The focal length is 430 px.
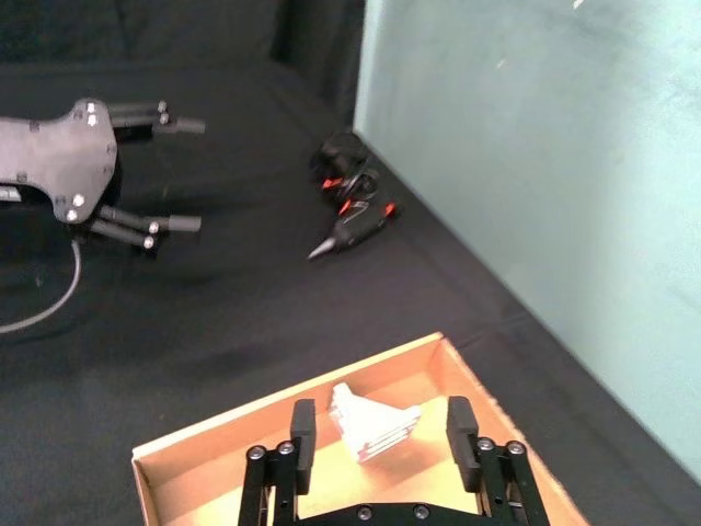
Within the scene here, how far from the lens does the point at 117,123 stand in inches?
10.86

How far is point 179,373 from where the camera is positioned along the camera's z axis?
0.959ft

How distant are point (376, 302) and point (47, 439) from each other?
0.24 meters

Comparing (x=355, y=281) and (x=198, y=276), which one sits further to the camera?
(x=355, y=281)

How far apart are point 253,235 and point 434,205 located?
1.926ft

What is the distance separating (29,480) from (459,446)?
23.6cm

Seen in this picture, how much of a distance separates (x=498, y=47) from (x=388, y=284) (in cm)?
50.8

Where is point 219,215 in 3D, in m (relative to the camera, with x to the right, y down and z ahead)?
(-0.124, -0.046, 0.411)

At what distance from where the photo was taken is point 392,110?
0.96 metres

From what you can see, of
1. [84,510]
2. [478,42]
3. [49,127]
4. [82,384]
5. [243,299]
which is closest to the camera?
[84,510]

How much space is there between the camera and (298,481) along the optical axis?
131 mm

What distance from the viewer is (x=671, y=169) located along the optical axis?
0.51 meters

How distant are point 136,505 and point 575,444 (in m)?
0.29

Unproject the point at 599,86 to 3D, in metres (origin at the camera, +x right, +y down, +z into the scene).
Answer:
(0.326, -0.232, 0.557)

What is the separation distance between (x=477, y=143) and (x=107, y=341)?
0.67 m

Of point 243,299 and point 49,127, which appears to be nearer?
point 49,127

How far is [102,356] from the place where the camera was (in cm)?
29.0

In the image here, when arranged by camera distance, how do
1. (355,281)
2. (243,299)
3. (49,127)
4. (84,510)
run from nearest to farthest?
1. (84,510)
2. (49,127)
3. (243,299)
4. (355,281)

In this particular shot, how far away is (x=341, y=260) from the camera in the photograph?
39.7 cm

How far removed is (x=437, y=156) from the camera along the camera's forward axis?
0.87 meters

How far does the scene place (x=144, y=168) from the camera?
0.44m

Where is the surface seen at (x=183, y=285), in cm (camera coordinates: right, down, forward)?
(-13.3, 1.7, 34.5)

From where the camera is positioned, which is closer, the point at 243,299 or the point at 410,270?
the point at 243,299
